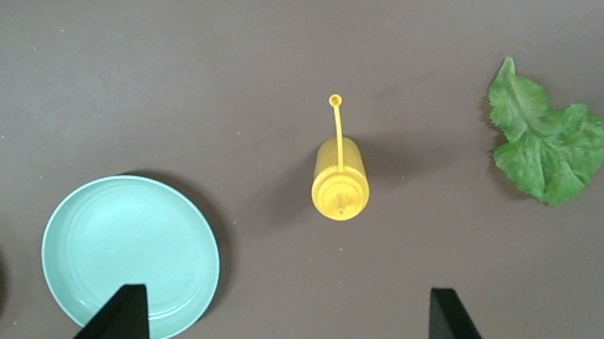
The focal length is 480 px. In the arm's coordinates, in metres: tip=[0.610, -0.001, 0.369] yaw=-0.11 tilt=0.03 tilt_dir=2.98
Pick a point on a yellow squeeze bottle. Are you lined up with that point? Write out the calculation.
Yellow squeeze bottle: pixel (339, 190)
Spot straight below the gripper: (322, 138)
Gap right in the image ~ 0.017 m
Gap up in the image ~ -0.019 m
Image right, in the arm's axes = (cos(yaw), sin(yaw)) = (cos(-0.11), sin(-0.11)) = (0.994, -0.110)
Image up, in the arm's axes = (-sin(yaw), cos(yaw)) = (0.110, 0.994)
Move = gap right * image right + gap up * image up = 0.017 * (0.994, -0.110) + (-0.019) * (0.110, 0.994) = (0.015, -0.021) m
Goal = tip + move = (0.610, -0.001) + (0.015, -0.021) = (0.625, -0.022) m
Distance to move = sqrt(0.015**2 + (-0.021)**2) = 0.026 m
Lined up (within 0.02 m)? 0.026 >= 0.02, so no
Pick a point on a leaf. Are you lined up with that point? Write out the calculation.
Leaf: pixel (552, 153)
Spot straight below the gripper: (322, 138)
Gap right in the image ~ 0.249 m
Gap up in the image ~ -0.017 m
Image right, in the arm's axes = (cos(yaw), sin(yaw)) = (cos(-0.11), sin(-0.11)) = (0.994, -0.110)
Image up, in the arm's axes = (-sin(yaw), cos(yaw)) = (0.110, 0.994)
Move = gap right * image right + gap up * image up = 0.249 * (0.994, -0.110) + (-0.017) * (0.110, 0.994) = (0.246, -0.044) m
Goal = tip + move = (0.610, -0.001) + (0.246, -0.044) = (0.856, -0.045) m
Distance to move = sqrt(0.246**2 + (-0.044)**2) = 0.250 m
Lined up (within 0.02 m)? 0.250 >= 0.02, so no
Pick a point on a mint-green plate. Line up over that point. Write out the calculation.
Mint-green plate: pixel (124, 227)
Spot straight below the gripper: (322, 138)
Gap right in the image ~ -0.227 m
Gap up in the image ~ -0.100 m
Image right, in the arm's axes = (cos(yaw), sin(yaw)) = (cos(-0.11), sin(-0.11)) = (0.994, -0.110)
Image up, in the arm's axes = (-sin(yaw), cos(yaw)) = (0.110, 0.994)
Move = gap right * image right + gap up * image up = -0.227 * (0.994, -0.110) + (-0.100) * (0.110, 0.994) = (-0.237, -0.074) m
Goal = tip + move = (0.610, -0.001) + (-0.237, -0.074) = (0.373, -0.075) m
Distance to move = sqrt((-0.237)**2 + (-0.074)**2) = 0.248 m
Already lined up (within 0.02 m)? 0.248 >= 0.02, so no
